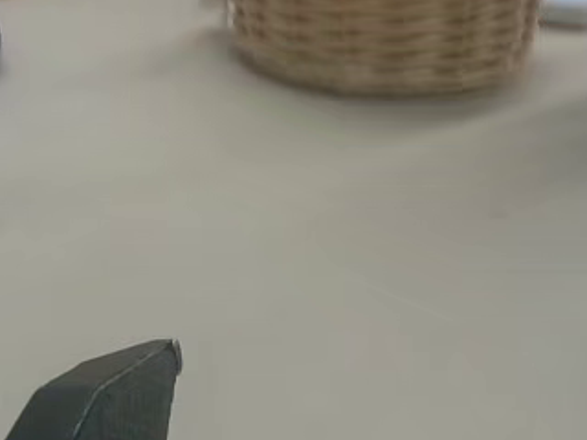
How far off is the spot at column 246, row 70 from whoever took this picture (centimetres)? Estimated at 44.7 centimetres.
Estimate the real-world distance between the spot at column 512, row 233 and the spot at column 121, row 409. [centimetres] It comes to 25.3 centimetres.
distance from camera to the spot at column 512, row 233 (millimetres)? 306 millimetres or so.
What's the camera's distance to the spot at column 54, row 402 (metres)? Approximately 0.074 metres.
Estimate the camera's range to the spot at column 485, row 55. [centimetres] About 41.7 centimetres.
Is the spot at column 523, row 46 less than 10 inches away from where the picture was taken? no
